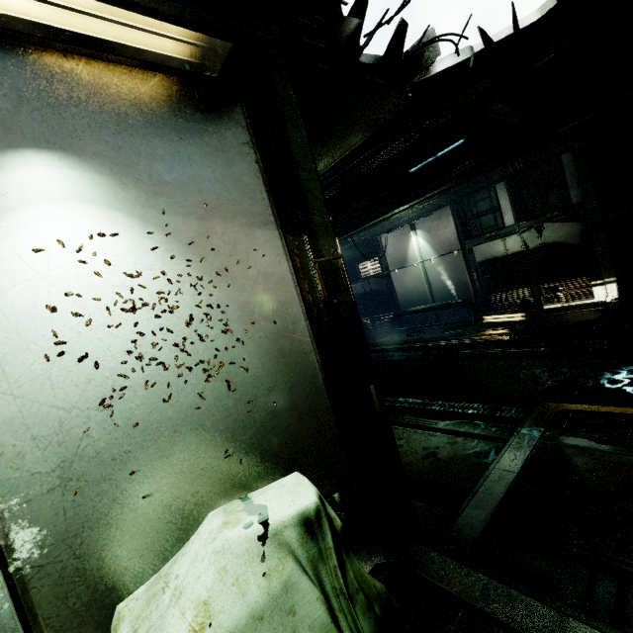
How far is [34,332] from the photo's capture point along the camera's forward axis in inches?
49.6

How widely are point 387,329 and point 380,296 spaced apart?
168 centimetres

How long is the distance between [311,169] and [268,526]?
217 cm

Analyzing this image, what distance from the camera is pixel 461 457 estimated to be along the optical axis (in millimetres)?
4004

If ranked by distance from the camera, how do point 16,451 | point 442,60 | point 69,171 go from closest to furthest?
point 16,451 → point 69,171 → point 442,60

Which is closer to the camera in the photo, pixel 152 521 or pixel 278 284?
pixel 152 521

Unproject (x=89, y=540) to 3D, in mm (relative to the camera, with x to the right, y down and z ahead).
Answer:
(-913, 901, 1273)

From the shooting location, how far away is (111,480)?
1344 millimetres

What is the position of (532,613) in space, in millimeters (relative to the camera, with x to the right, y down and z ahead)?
(1005, 1382, 1472)

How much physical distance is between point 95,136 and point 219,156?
61 centimetres

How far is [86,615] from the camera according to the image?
4.06ft

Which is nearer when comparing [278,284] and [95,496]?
[95,496]

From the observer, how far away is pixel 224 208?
184 centimetres

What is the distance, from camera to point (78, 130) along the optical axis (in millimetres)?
1447

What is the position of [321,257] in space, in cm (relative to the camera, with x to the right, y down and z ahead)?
(4, -42, 225)

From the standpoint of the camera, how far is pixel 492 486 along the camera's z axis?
127 inches

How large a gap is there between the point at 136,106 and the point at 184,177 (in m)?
0.39

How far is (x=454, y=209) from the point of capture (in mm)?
11680

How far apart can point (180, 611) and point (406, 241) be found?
45.4 feet

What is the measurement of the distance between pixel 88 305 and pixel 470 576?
93.4 inches

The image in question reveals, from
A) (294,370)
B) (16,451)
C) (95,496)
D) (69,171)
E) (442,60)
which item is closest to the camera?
(16,451)

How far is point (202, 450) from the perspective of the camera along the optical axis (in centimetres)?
158
